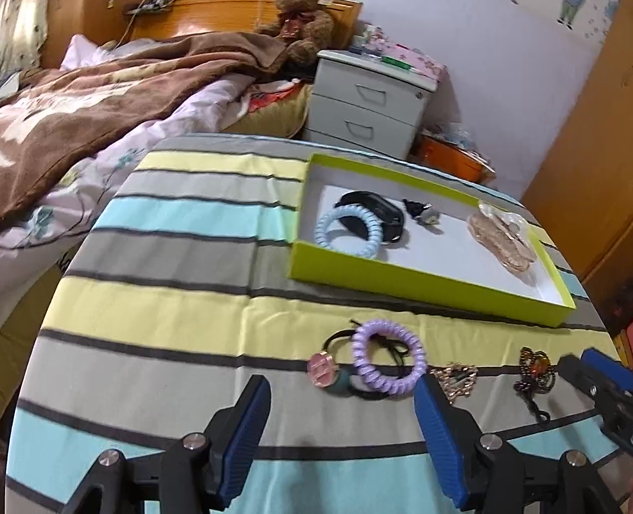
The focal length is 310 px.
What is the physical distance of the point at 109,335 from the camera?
0.157 m

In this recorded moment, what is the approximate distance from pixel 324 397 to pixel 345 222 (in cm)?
15.6

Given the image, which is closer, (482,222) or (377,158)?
(482,222)

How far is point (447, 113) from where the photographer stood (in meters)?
1.254

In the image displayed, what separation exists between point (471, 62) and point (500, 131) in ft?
1.183

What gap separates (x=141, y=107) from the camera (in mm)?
604

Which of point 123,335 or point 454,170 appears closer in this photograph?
point 123,335

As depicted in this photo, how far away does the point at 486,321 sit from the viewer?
230 mm

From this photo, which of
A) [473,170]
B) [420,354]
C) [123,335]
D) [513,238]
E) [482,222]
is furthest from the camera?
[473,170]

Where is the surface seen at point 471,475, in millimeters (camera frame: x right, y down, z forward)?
(40, 55, 57)

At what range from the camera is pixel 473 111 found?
1.198 m

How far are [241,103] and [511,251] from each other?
804 mm

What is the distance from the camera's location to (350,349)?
0.612 feet

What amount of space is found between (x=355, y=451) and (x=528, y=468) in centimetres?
10.3

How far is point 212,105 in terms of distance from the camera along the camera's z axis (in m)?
0.618

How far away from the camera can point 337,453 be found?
0.449 feet

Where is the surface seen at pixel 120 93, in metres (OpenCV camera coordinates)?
(-0.598, -0.520, 0.705)

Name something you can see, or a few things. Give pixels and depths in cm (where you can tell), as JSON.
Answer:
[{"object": "brown blanket", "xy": [70, 107]}, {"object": "black band", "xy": [378, 209]}, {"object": "white nightstand", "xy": [371, 102], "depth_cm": 94.5}, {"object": "purple coil tie", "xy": [388, 361]}, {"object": "light blue coil tie", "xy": [348, 232]}, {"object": "pink charm", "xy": [322, 368], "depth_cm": 16.3}]
